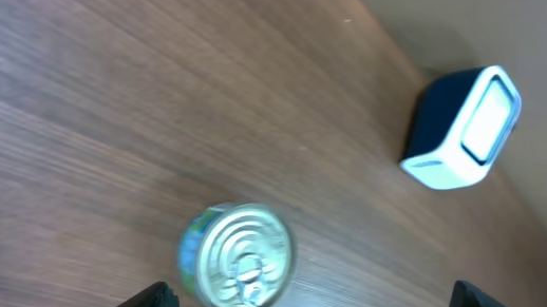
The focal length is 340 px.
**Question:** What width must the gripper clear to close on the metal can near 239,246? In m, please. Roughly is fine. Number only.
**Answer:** 0.08

